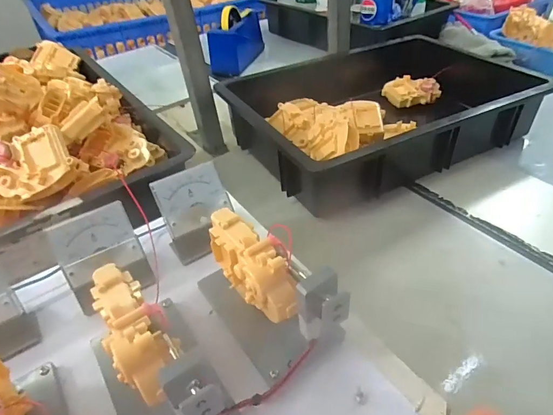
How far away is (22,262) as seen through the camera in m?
0.446

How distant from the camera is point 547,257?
445 millimetres

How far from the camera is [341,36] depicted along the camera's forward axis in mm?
734

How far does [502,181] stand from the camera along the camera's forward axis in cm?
58.6

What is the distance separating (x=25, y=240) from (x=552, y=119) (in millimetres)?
810

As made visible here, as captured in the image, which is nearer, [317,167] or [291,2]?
[317,167]

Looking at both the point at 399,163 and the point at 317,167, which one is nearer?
the point at 317,167

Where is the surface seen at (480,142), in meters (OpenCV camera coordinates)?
(0.318, -0.102, 0.619)

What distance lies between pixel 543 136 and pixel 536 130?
0.017 meters

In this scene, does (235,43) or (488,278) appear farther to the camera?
(235,43)

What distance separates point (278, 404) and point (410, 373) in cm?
9.7

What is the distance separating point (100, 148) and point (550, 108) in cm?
74.8

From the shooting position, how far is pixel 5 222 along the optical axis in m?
0.434

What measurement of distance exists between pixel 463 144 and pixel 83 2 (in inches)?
59.38

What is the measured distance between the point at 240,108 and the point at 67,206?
272 mm

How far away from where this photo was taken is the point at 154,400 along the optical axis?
0.240 m

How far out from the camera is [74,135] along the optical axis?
473mm

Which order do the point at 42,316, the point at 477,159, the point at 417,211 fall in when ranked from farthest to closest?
1. the point at 477,159
2. the point at 417,211
3. the point at 42,316

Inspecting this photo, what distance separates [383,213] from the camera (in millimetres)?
505

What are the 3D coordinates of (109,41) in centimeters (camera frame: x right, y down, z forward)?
(-46.2, -45.9, 110.7)

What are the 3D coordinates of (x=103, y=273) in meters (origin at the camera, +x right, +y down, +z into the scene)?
(-0.122, 0.046, 0.283)

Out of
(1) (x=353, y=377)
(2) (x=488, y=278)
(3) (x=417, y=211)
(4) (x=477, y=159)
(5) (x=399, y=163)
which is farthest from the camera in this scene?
(4) (x=477, y=159)

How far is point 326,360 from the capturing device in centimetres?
29.7
